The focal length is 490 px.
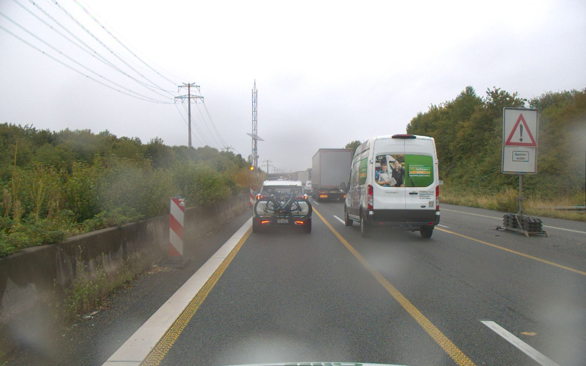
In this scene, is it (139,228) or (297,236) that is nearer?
(139,228)

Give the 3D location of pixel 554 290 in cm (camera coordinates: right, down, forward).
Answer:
(371, 153, 713)

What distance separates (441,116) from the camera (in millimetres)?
72417

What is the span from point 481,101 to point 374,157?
165ft

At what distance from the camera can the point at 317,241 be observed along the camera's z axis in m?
13.1

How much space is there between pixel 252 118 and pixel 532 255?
155ft

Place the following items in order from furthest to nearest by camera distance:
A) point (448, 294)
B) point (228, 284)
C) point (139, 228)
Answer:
point (139, 228) → point (228, 284) → point (448, 294)

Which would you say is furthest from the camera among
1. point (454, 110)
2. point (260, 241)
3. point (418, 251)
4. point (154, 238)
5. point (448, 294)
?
point (454, 110)

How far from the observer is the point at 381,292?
6.98 meters

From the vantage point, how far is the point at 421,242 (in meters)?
12.9

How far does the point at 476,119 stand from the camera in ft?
161

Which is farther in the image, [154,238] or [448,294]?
[154,238]

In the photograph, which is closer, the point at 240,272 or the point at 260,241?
the point at 240,272

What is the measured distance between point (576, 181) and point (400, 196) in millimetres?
21329

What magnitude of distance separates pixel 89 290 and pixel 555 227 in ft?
54.8

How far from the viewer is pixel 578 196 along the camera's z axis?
2719cm

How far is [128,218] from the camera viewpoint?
25.7 ft

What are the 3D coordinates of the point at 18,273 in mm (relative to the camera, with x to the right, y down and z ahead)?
(-2615, 832, 4621)

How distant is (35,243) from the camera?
521 centimetres

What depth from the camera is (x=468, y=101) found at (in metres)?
58.0

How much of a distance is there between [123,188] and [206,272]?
213 cm

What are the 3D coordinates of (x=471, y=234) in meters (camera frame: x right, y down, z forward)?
(5.31, 1.57, 15.05)

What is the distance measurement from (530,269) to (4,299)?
327 inches
